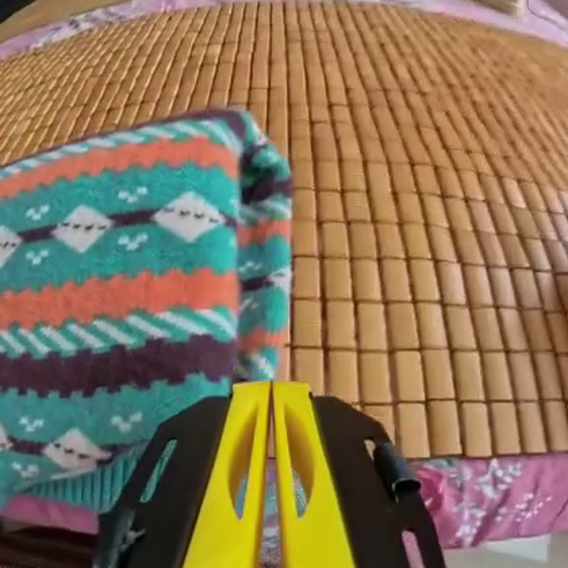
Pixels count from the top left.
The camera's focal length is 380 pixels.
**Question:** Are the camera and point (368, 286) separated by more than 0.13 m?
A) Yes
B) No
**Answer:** A

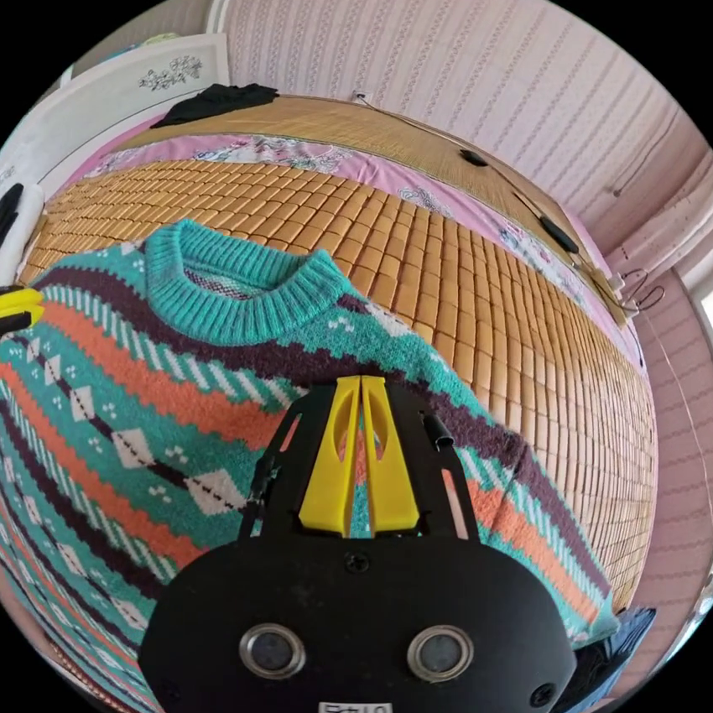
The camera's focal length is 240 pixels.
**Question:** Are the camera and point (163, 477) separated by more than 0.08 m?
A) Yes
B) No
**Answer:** A

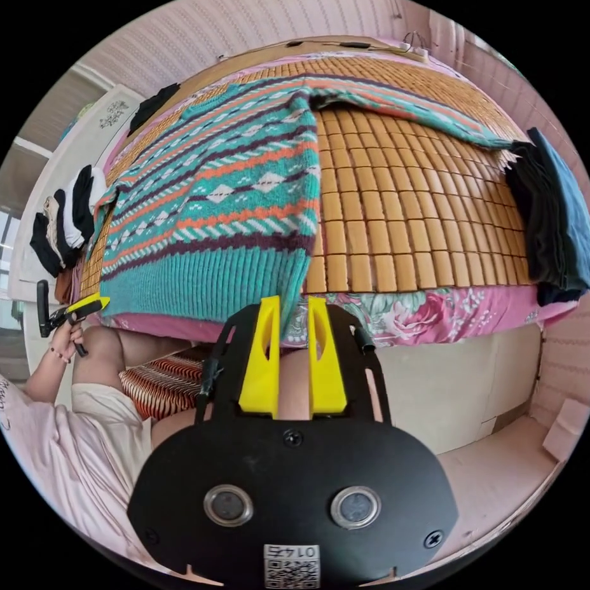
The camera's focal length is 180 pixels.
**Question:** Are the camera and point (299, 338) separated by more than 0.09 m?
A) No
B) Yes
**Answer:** B

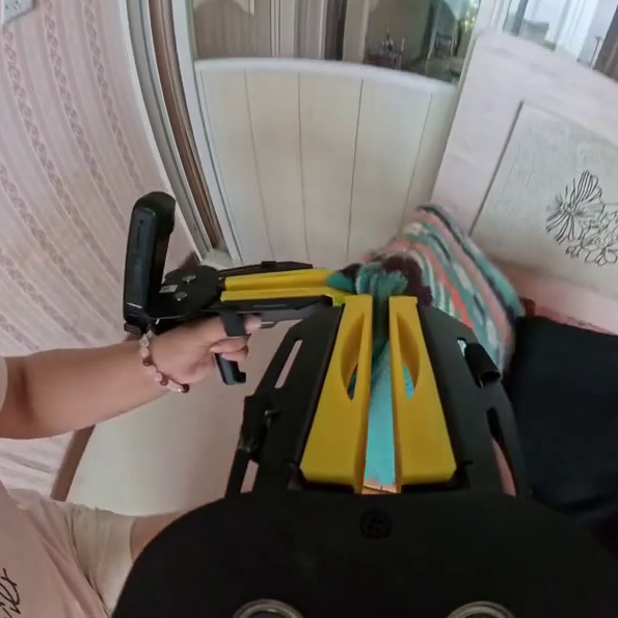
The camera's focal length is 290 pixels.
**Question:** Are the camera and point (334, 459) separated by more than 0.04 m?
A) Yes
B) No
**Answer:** A

